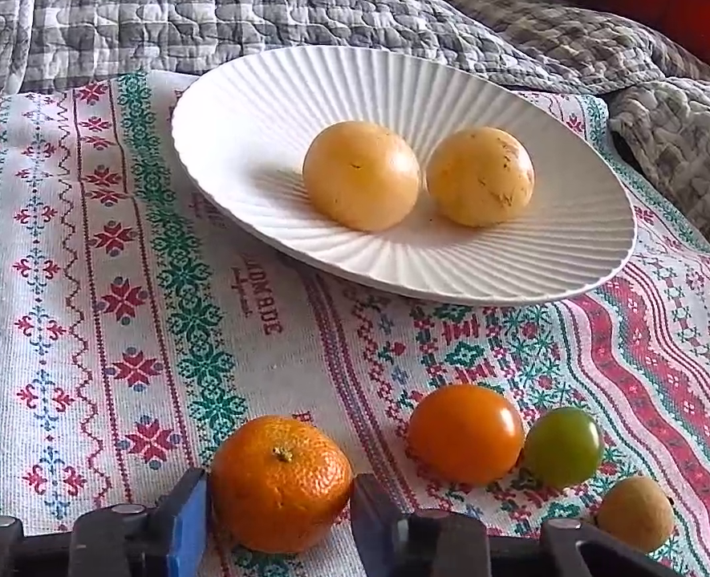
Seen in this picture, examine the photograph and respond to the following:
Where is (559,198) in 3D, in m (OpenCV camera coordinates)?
(0.100, -0.045, 0.277)

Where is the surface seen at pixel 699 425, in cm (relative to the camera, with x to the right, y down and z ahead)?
(14.9, 5.4, 22.0)

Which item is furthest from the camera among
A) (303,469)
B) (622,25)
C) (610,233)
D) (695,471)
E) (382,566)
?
(622,25)

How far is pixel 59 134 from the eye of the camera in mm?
260

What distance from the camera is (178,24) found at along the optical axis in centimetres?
33.1

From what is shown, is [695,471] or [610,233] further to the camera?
[610,233]

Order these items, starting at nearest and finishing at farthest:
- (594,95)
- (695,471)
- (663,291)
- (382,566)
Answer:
1. (382,566)
2. (695,471)
3. (663,291)
4. (594,95)

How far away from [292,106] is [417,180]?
0.303 ft

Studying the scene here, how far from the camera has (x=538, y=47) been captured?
0.455m

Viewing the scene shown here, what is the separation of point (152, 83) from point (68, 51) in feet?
0.203

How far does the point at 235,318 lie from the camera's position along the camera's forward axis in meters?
0.202

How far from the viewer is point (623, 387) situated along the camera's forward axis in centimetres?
22.8

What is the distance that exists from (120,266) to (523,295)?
142 millimetres

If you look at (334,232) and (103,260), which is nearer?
(103,260)

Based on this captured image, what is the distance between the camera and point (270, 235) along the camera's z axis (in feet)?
0.625

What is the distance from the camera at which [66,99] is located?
296mm

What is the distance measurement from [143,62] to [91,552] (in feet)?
1.026

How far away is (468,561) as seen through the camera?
8.4 centimetres

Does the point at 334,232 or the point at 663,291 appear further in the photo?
the point at 663,291

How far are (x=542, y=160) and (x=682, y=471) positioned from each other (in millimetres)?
170

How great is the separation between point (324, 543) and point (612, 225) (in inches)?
7.22

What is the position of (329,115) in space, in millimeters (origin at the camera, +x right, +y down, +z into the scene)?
(-12, -91, 305)

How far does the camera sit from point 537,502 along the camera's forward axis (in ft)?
0.585
